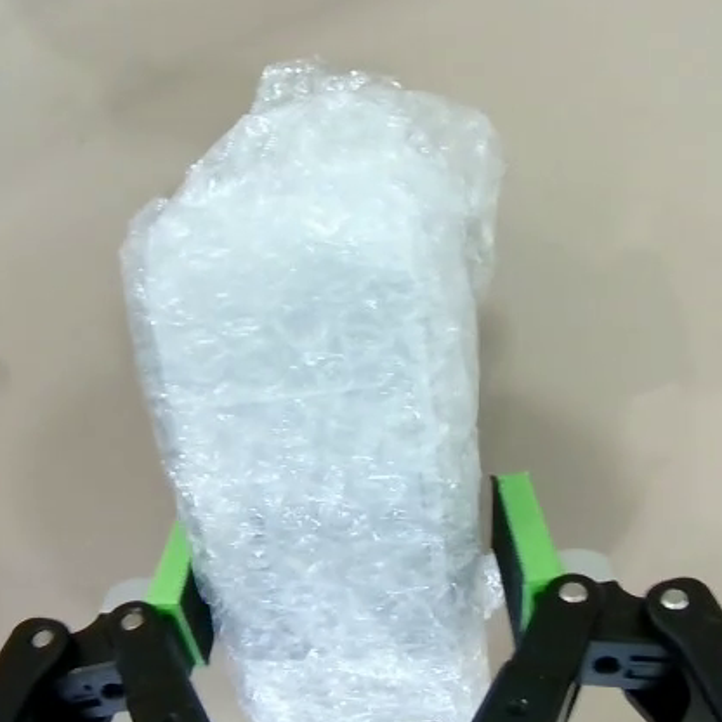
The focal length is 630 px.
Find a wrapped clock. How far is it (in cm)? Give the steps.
Pixel: (320, 380)
Opposite edges: (146, 396), (477, 398)
Apparent size = √((477 − 146)² + (398 − 396)²) = 331 px
Physical size ≈ 5.6 cm
Distance = focal length × physical size / apparent size = 630 × 5.6 / 331 = 10.7 cm
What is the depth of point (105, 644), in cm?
9.6
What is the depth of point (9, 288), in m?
0.177
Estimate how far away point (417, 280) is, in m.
0.095
